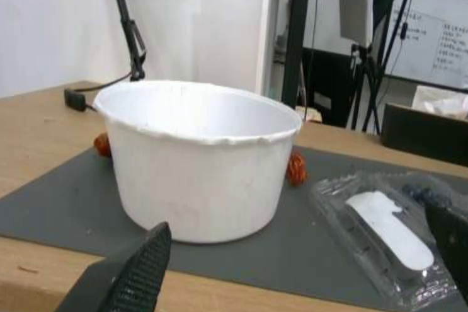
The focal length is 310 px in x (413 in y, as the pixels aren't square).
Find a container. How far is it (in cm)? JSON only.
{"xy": [200, 151], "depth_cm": 26.3}
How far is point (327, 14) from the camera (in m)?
2.519
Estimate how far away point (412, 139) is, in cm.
72.3
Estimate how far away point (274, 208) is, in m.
0.358
